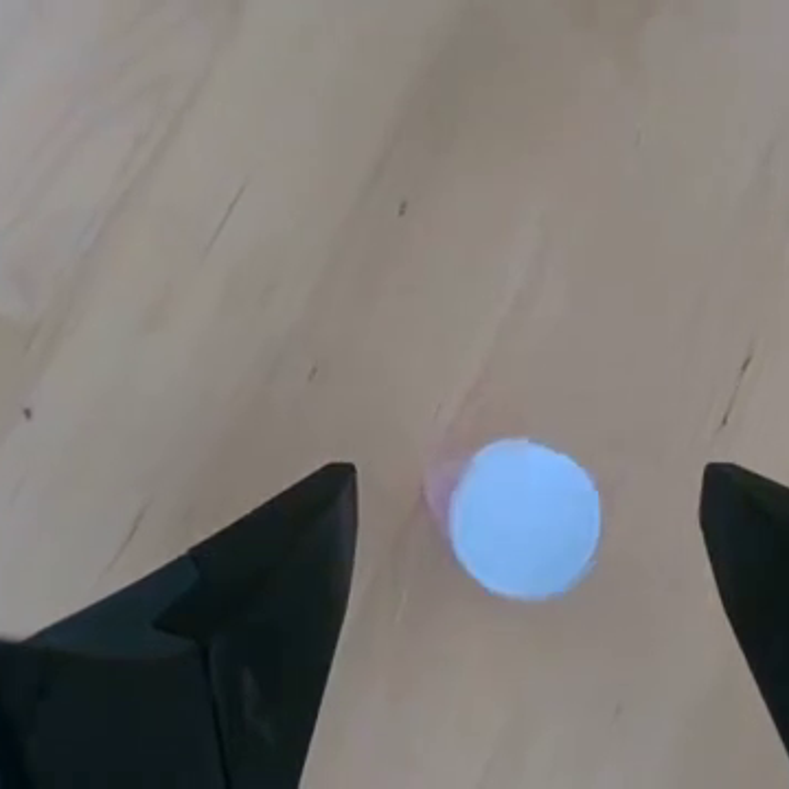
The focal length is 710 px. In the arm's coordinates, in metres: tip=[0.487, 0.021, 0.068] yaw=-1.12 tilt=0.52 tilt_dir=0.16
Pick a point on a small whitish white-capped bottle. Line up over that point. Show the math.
Small whitish white-capped bottle: pixel (509, 494)
Spot straight below the gripper: (510, 505)
Offset right in the image: about 0.000 m
Offset up in the image: about 0.002 m
Image right, in the arm's axes = (cos(yaw), sin(yaw)) = (cos(-1.12), sin(-1.12)) = (0.436, -0.900)
Image up, in the arm's axes = (-sin(yaw), cos(yaw)) = (0.900, 0.436)
Move = offset right * image right + offset up * image up = 0.000 * (0.436, -0.900) + 0.002 * (0.900, 0.436) = (0.002, 0.001) m
New position = tip + move = (0.487, 0.021) + (0.002, 0.001) = (0.489, 0.022) m
Length of the move = sqrt(0.002^2 + 0.001^2) = 0.002 m
Lined up before the move (within 0.02 m)? 0.002 < 0.02, so yes
